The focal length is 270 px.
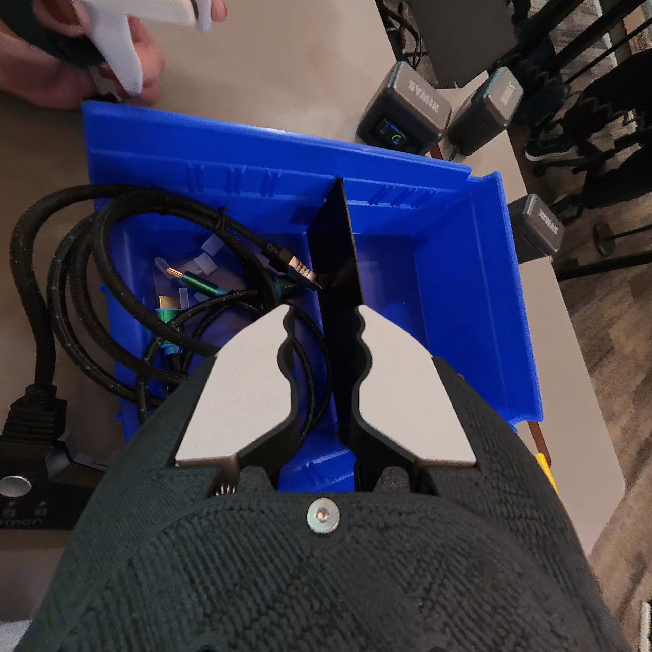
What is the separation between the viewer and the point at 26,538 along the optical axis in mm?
169

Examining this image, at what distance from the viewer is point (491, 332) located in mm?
248

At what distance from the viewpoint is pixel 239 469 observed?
0.064 meters

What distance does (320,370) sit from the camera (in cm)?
25.7

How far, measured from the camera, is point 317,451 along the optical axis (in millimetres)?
208

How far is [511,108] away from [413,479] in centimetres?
43.5

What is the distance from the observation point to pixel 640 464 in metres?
1.911

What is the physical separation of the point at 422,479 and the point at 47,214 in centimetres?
18.8

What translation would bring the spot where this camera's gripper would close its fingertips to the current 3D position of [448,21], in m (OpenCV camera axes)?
(0.165, -0.401, 0.223)

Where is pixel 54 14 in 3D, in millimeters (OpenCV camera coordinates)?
(-114, -131, 115)

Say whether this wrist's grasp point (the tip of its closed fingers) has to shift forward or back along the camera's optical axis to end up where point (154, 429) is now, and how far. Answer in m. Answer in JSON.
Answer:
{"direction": "back", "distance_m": 0.075}

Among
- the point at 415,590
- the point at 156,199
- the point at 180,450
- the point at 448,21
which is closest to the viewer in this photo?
the point at 415,590

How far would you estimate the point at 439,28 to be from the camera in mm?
375

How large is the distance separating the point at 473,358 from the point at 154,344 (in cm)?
26.7

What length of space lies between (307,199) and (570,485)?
0.532m

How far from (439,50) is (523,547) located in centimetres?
55.2

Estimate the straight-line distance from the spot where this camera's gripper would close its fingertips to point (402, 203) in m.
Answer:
0.160

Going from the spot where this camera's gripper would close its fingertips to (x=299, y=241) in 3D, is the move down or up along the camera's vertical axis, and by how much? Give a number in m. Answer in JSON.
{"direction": "up", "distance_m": 0.072}

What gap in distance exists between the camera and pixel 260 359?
93mm

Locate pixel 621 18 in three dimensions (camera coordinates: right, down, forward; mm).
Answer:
(1236, -1285, 1144)

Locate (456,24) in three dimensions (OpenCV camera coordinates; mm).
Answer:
(174, -402, 365)

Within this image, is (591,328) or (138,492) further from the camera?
(591,328)

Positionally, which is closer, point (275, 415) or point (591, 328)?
point (275, 415)

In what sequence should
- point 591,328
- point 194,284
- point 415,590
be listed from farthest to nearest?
point 591,328
point 194,284
point 415,590

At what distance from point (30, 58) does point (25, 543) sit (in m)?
0.284

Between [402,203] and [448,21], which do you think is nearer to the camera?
[402,203]

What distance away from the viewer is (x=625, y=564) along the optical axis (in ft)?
5.588
